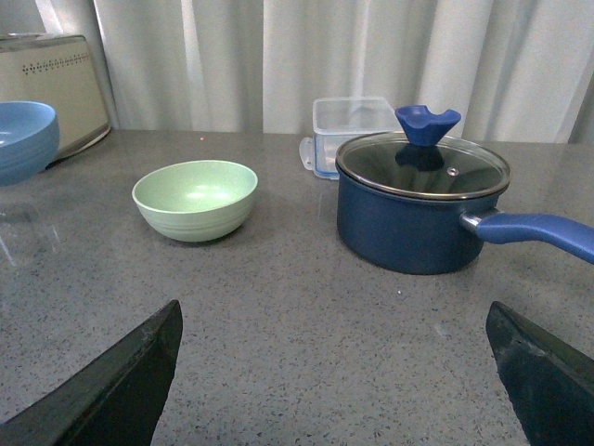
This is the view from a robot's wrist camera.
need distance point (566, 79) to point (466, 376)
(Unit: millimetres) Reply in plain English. About 648 mm.
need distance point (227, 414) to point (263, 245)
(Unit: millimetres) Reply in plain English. About 197 mm.
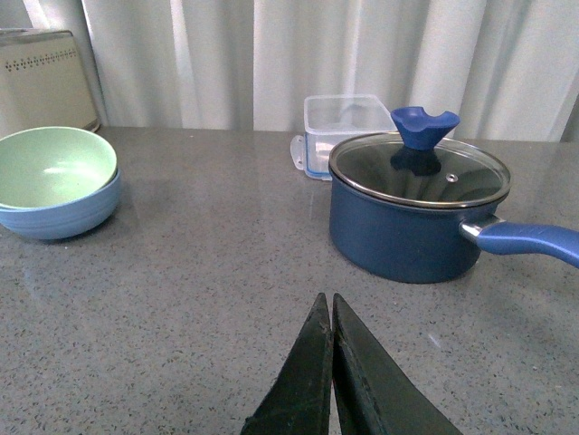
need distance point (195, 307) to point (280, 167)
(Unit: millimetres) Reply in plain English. About 314 mm.
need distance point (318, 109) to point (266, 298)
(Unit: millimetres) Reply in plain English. About 472 mm.
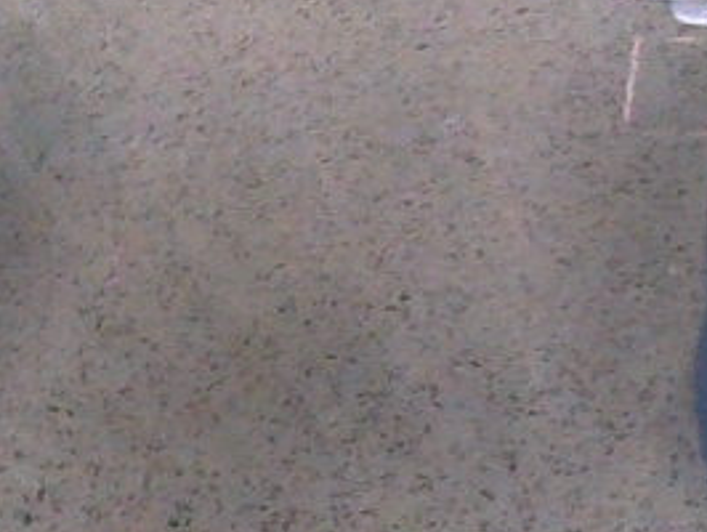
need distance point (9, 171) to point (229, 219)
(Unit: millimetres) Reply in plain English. About 81 mm.
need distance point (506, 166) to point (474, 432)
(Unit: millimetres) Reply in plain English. About 88 mm.
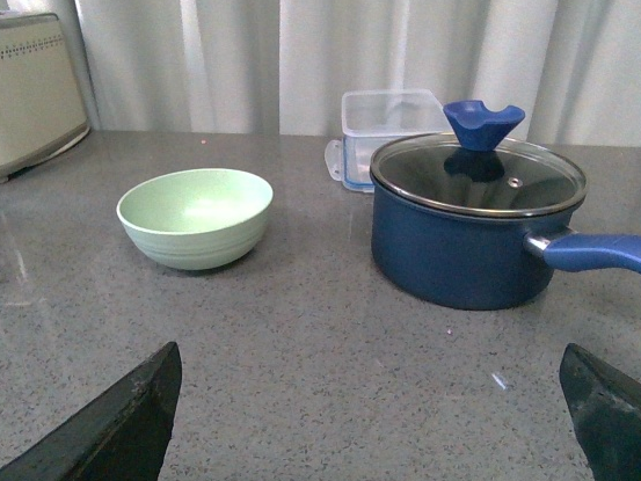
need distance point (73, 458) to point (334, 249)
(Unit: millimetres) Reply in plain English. About 383 mm.
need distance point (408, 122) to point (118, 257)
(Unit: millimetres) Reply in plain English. About 491 mm.
